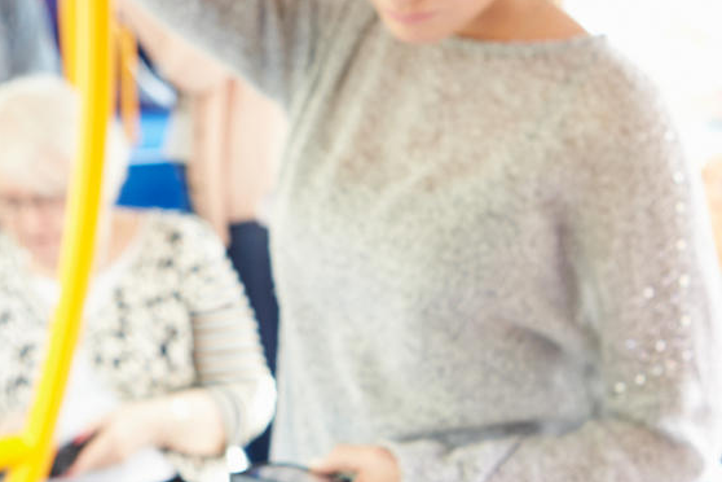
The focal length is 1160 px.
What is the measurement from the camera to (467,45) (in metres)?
1.06

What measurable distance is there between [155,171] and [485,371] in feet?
5.76

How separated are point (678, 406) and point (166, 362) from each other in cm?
122

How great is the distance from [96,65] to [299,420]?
54 centimetres

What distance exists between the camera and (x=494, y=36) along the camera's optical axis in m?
1.07

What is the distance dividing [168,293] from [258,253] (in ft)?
1.30

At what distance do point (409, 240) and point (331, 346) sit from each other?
6.1 inches

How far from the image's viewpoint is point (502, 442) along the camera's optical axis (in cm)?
102

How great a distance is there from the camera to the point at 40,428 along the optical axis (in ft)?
5.05

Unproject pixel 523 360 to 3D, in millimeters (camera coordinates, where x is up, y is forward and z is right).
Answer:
(-109, 1047, 148)

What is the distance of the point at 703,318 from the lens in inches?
39.3

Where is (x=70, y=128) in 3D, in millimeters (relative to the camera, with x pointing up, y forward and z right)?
(205, 2210, -536)

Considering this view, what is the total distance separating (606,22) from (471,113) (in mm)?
204

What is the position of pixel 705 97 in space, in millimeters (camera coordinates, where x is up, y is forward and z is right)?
(527, 4277, 1275)

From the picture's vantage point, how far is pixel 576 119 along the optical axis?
982 mm

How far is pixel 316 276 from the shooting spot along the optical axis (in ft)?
3.60

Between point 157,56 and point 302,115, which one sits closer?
point 302,115

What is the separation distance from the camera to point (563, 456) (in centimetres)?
100

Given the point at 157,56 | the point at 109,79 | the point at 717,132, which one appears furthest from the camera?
the point at 717,132

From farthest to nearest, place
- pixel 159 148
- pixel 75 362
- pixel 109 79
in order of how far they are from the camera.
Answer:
pixel 159 148, pixel 75 362, pixel 109 79

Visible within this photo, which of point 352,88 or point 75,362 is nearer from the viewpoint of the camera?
point 352,88

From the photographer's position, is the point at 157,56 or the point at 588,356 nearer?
the point at 588,356

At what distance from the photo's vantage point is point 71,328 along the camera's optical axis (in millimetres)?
1523
